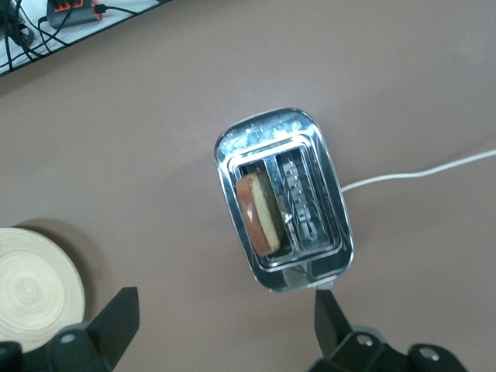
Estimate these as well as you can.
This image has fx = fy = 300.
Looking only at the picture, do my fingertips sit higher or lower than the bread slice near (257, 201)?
lower
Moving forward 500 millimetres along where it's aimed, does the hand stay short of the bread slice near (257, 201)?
no
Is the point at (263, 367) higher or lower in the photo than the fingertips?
lower
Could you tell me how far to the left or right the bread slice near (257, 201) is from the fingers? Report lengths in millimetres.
right 23
